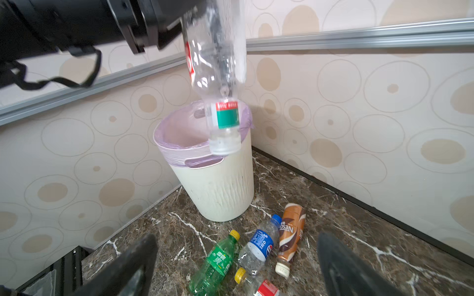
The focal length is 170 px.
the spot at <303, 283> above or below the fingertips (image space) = Below.
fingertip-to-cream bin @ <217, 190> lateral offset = 5 centimetres left.
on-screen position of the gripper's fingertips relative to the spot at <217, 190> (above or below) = Below.
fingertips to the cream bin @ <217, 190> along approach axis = 28 centimetres.
